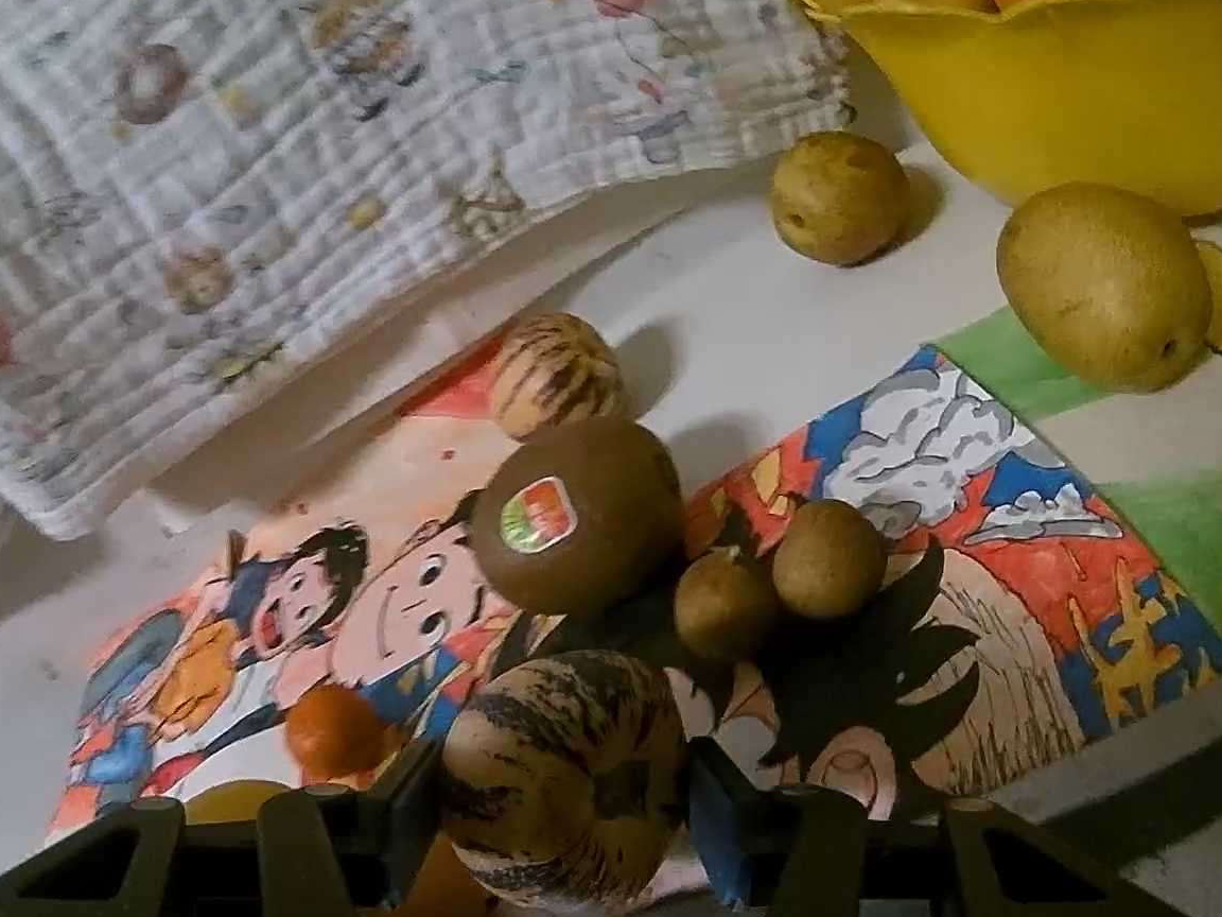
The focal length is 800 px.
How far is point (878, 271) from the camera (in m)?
0.272
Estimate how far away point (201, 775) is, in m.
0.312
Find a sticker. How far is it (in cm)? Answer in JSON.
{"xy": [539, 517], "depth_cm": 21.4}
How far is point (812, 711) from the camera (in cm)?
17.7
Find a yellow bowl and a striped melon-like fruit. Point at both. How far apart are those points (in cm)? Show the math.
Yellow bowl: at (1146, 119), depth ≈ 15.0 cm
Striped melon-like fruit: at (562, 761), depth ≈ 12.3 cm
Offset in the image plane ≈ 22.5 cm
Depth offset = 15.0 − 12.3 = 2.7 cm
Straight-line distance = √(offset in the image plane² + depth offset²) = √(22.5² + 2.7²) = 22.7 cm
